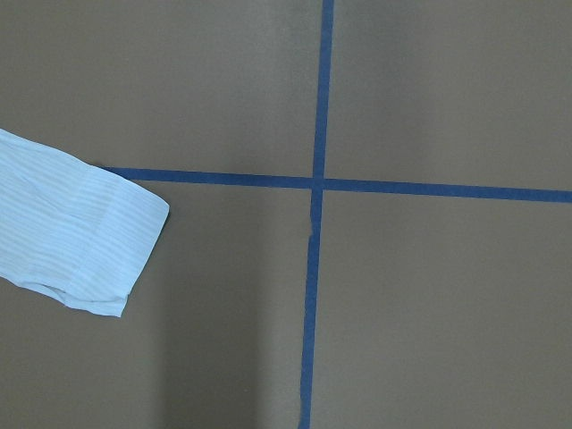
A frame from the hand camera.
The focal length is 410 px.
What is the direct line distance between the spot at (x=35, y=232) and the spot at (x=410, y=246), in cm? 32.3 cm
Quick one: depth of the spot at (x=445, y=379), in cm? 34.4 cm
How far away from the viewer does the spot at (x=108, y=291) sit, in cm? 35.1 cm
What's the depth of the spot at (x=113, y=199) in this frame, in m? 0.357 m
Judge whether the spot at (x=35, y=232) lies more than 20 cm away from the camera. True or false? True
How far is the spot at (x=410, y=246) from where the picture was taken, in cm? 35.0 cm
